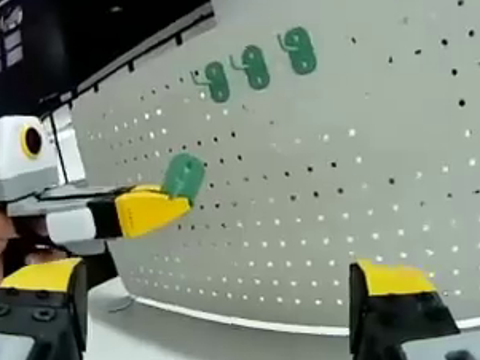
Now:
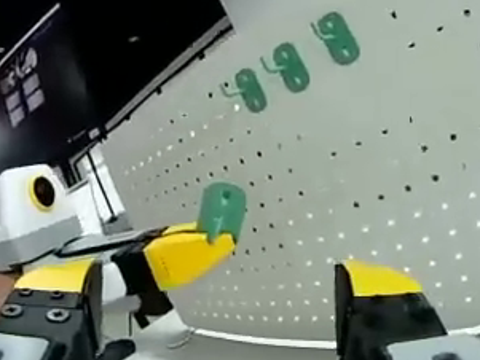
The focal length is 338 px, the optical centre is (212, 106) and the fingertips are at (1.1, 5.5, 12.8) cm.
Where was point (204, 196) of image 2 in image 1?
[170, 163]
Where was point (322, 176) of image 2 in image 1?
[269, 166]
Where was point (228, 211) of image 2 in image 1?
[189, 178]
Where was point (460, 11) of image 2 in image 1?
[412, 49]
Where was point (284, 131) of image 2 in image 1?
[241, 122]
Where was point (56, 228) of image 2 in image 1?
[39, 174]
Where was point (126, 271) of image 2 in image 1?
[98, 217]
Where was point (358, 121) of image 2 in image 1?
[308, 124]
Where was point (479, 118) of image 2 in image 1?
[416, 143]
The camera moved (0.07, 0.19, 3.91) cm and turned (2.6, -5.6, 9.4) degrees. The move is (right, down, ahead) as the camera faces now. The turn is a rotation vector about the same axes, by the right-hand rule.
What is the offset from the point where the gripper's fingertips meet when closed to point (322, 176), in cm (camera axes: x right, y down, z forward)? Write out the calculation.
In image 1: (269, 166)
Lens distortion: small
With the camera's turn undone = (269, 166) rotated by (-2.6, 5.6, -9.4) degrees = (315, 170)
Disparity in x = 315 - 322 = -7 px, too small to triangulate
Depth by eye ~ 29.1 cm
Right of the camera ~ 10.1 cm
Down from the camera ~ 6.3 cm
Offset = (right, down, depth) - fingertips = (10.1, 6.3, 29.1) - (1.1, 5.5, 12.8) = (9.0, 0.8, 16.3) cm
Is that point where the fingertips would close? no
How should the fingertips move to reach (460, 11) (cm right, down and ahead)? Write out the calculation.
In image 1: (412, 49)
Lens distortion: too large to triangulate
Depth by eye ~ 18.8 cm
Right of the camera ~ 17.9 cm
Down from the camera ~ -6.9 cm
Offset = (right, down, depth) - fingertips = (17.9, -6.9, 18.8) - (1.1, 5.5, 12.8) = (16.8, -12.4, 6.0) cm
Is that point where the fingertips would close? no
